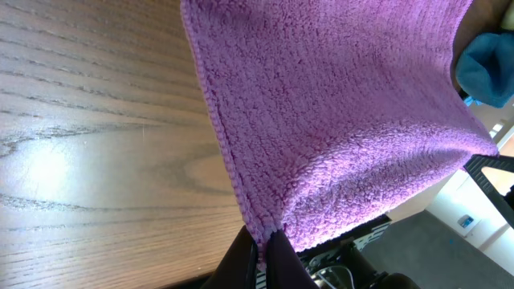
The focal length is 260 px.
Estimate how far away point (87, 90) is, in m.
0.135
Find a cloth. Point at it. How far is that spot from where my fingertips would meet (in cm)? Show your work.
Where the fingertips would meet: pixel (256, 237), depth ≈ 9.5 cm
Cloth: pixel (484, 71), depth ≈ 34.1 cm
Forward = object depth − fingertip depth = 34.1 − 9.5 = 24.6 cm
Right of the fingertips ≈ 29.9 cm
Down from the fingertips ≈ -13.2 cm
Distance = √(forward² + right² + down²) = √(24.6² + 29.9² + (-13.2)²) = 40.9 cm
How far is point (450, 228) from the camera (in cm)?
305.4
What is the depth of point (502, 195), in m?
0.246
